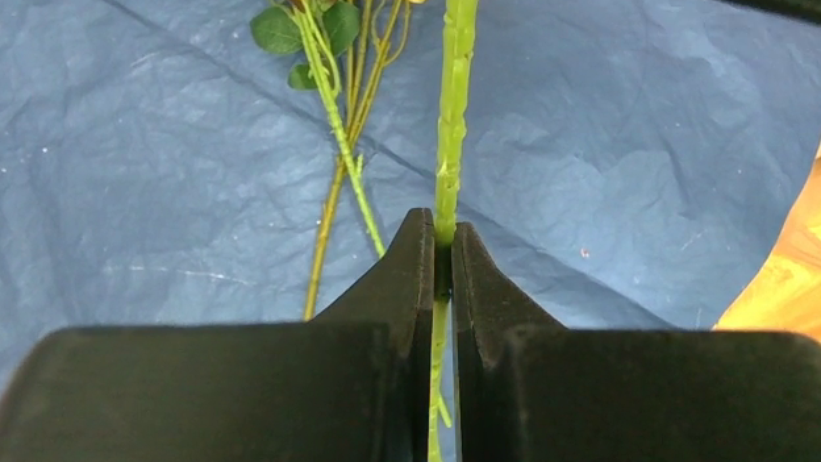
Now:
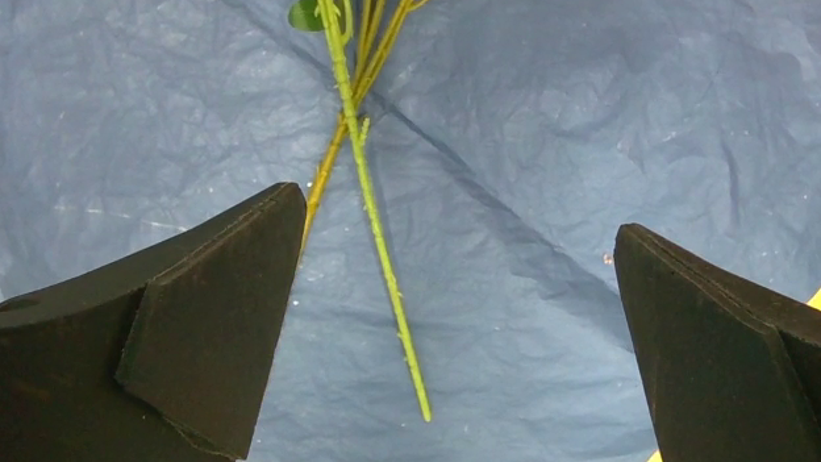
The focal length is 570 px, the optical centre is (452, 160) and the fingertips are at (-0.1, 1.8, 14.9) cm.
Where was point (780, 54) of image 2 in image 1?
[692, 58]
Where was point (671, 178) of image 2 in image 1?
[623, 172]
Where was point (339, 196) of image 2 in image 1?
[345, 228]
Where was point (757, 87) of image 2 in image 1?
[679, 87]
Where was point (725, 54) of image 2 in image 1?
[647, 64]
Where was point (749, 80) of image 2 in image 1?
[671, 82]
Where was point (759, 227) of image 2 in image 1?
[707, 203]
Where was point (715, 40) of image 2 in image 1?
[636, 54]
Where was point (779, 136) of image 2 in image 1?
[706, 124]
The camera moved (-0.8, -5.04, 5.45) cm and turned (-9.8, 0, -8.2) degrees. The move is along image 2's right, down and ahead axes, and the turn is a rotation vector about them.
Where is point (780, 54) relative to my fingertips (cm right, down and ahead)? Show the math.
In image 1: (692, 58)
Lens distortion: small
Without the rotation = (692, 58) rotated by (9.8, 0, 8.2) degrees = (722, -9)
Parallax in y = -9 − 54 = -63 px
Pixels from centre = -9 − 160 = -169 px
Depth = (focal length × move down − pixels from centre × move ahead) / parallax = (570 × (-5.04) − (-169) × 5.45) / (-63) = (-2872.8 − (-921.05)) / (-63) = -1951.75 / (-63) = 31.0 cm
Right of the camera ≈ 18.1 cm
Down from the camera ≈ -5.8 cm
From the fingertips = (right, down, depth) − fingertips = (18.1, -5.8, 31.0) − (-0.1, 1.8, 14.9) = (18.2, -7.6, 16.1) cm
Is that point where the fingertips would close? no
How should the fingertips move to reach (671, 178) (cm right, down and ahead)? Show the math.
In image 1: (623, 172)
Lens distortion: small
Without the rotation = (623, 172) rotated by (9.8, 0, 8.2) degrees = (628, 99)
Parallax in y = 99 − 178 = -79 px
Pixels from centre = 99 − 160 = -61 px
Depth = (focal length × move down − pixels from centre × move ahead) / parallax = (570 × (-5.04) − (-61) × 5.45) / (-79) = (-2872.8 − (-332.45)) / (-79) = -2540.35 / (-79) = 32.2 cm
Right of the camera = (x − centre x) × depth / focal length = (671 − 452) × 32.2 / 570 = 12.4 cm
Down from the camera = (y − centre y) × depth / focal length = (178 − 160) × 32.2 / 570 = 1.0 cm
From the fingertips = (right, down, depth) − fingertips = (12.4, 1.0, 32.2) − (-0.1, 1.8, 14.9) = (12.5, -0.8, 17.3) cm
Is that point where the fingertips would close? no
